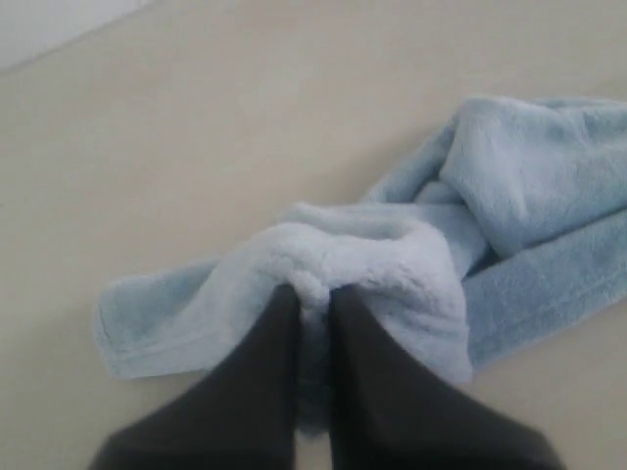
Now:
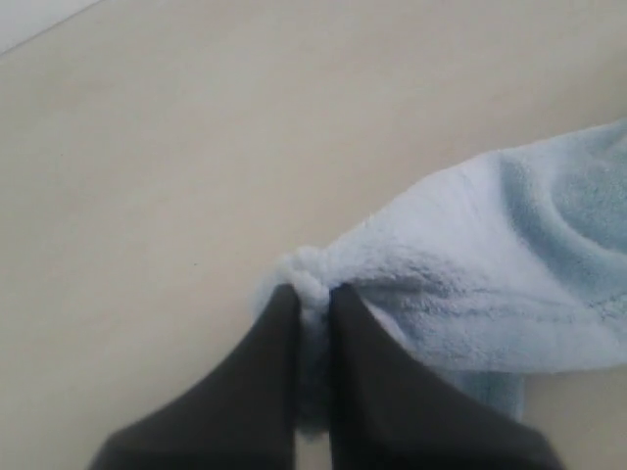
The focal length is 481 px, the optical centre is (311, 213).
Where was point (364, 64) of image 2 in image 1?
[395, 75]
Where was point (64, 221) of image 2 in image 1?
[129, 197]
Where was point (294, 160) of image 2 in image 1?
[330, 157]
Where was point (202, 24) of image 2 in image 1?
[250, 26]
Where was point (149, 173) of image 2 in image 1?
[203, 160]
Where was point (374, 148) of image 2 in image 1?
[400, 152]
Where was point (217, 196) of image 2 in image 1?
[262, 184]
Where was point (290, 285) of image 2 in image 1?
on the gripper
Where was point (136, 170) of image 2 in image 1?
[192, 157]
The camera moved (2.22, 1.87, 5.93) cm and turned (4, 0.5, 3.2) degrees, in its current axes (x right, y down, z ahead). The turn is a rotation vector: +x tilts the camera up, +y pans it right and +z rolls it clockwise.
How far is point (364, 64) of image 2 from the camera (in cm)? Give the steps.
In image 1: (395, 75)
Lens distortion: small
With the camera's turn undone = (395, 75) rotated by (-4, -0.5, -3.2) degrees = (382, 107)
Disparity in y = 107 - 64 = 43 px
Pixels from centre = 107 - 213 = -106 px
Depth = (focal length * move down - pixels from centre * move ahead) / disparity = (481 * 1.87 - (-106) * 5.93) / 43 = (899.47 - (-628.58)) / 43 = 1528.05 / 43 = 35.5 cm
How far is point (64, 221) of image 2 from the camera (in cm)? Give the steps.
In image 1: (129, 197)
Lens distortion: small
With the camera's turn undone = (129, 197) rotated by (-4, -0.5, -3.2) degrees = (124, 241)
Disparity in x = 124 - 64 = 60 px
Pixels from centre = 124 - 311 = -187 px
Depth = (focal length * move right - pixels from centre * move ahead) / disparity = (481 * 2.22 - (-187) * 5.93) / 60 = (1067.82 - (-1108.91)) / 60 = 2176.73 / 60 = 36.3 cm
